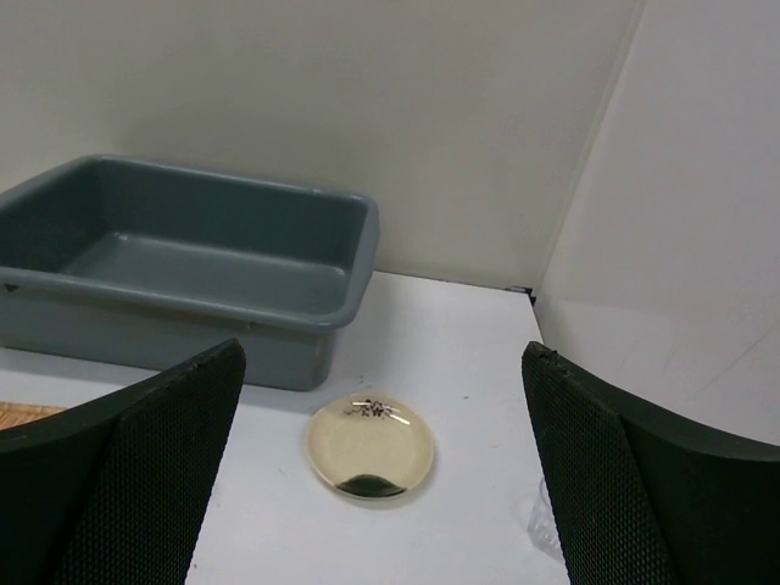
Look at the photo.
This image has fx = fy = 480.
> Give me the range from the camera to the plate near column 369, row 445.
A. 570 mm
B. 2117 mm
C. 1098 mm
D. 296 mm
A.
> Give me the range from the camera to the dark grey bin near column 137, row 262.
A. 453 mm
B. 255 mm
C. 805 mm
C.
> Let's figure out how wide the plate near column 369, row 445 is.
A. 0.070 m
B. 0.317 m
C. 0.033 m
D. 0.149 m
D.
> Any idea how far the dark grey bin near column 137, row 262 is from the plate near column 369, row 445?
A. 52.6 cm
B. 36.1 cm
A.
